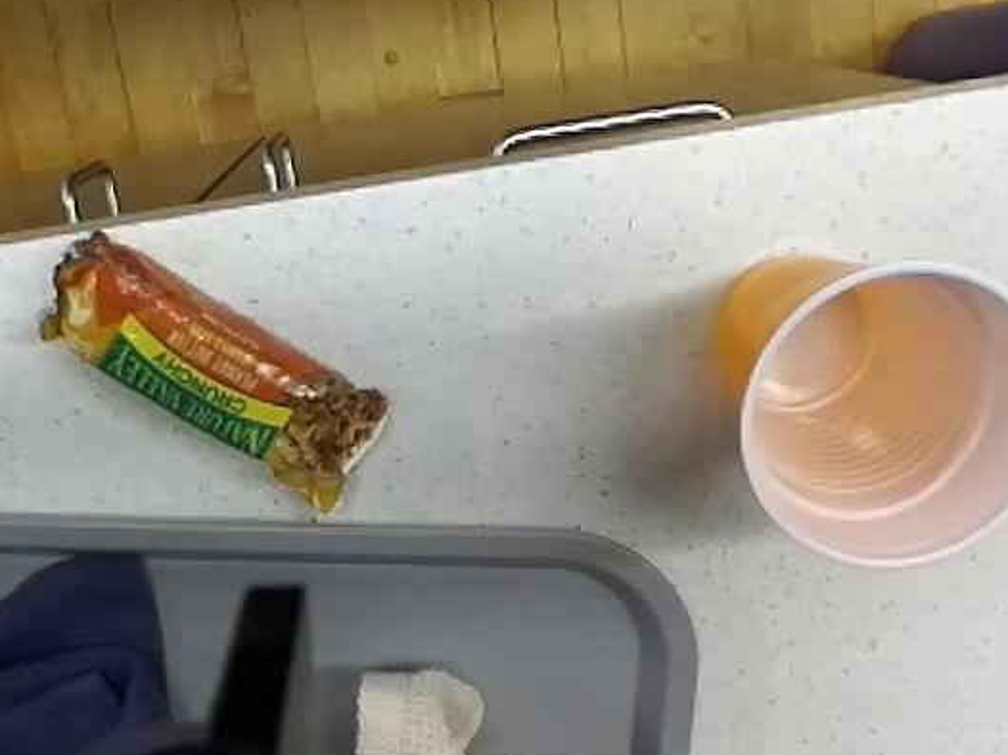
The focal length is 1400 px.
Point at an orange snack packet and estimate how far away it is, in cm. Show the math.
Location: (152, 332)
Opposite edges: (54, 274), (358, 456)
Size in pixels = sqrt((358 - 54)^2 + (456 - 274)^2) = 354 px
Actual size ≈ 12.3 cm
Depth = focal length * actual size / size in pixels = 1400 * 12.3 / 354 = 48.6 cm
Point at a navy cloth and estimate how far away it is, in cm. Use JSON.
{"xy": [58, 658], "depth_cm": 53.0}
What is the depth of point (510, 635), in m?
0.55
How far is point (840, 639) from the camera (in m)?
0.55
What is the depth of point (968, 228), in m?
0.51
